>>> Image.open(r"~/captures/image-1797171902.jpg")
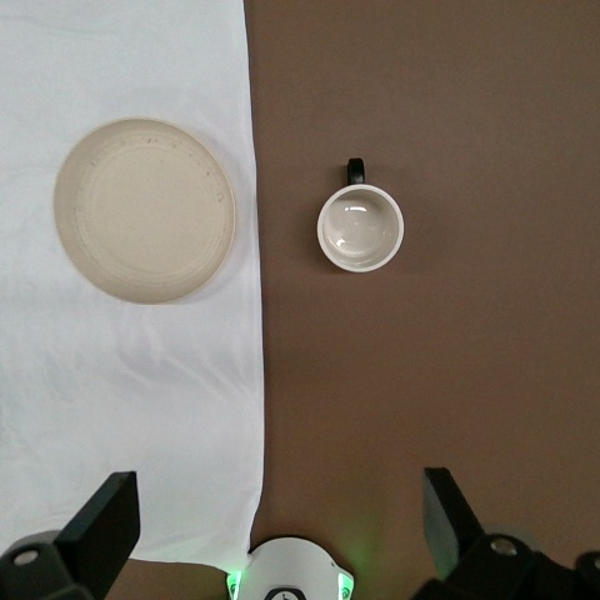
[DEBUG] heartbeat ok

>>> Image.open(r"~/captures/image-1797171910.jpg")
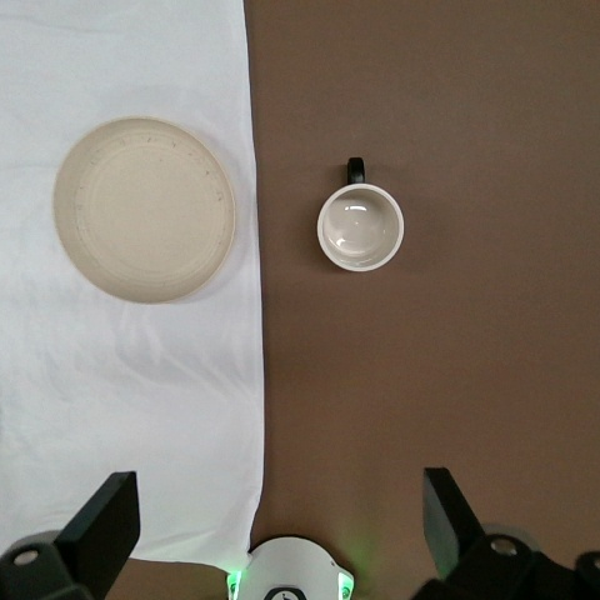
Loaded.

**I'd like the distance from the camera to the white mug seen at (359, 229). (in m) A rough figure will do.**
I'd estimate 0.60 m.

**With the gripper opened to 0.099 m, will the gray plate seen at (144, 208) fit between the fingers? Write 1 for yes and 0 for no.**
0

